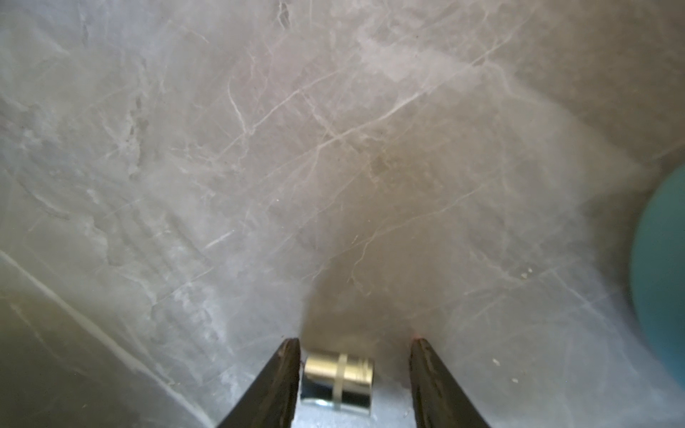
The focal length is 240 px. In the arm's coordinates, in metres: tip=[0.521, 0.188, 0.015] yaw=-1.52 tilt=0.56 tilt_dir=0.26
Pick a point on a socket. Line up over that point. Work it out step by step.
Socket: at (337, 377)
Where the gripper would land: (350, 346)
Offset right in the image ≈ -0.003 m
Offset up in the image ≈ -0.007 m
Image right, in the arm's axes = (cos(yaw), sin(yaw)) = (cos(-1.52), sin(-1.52)) = (0.051, -0.999)
Image up, in the arm's axes = (-sin(yaw), cos(yaw)) = (0.999, 0.051)
Move = offset right × image right + offset up × image up = -0.003 × (0.051, -0.999) + (-0.007) × (0.999, 0.051) = (-0.007, 0.003) m
Target = tip + move = (0.521, 0.188) + (-0.007, 0.003) = (0.514, 0.191) m
Length of the move = √((-0.007)² + 0.003²) = 0.008 m
Lined up before moving (within 0.02 m)? 0.008 < 0.02, so yes
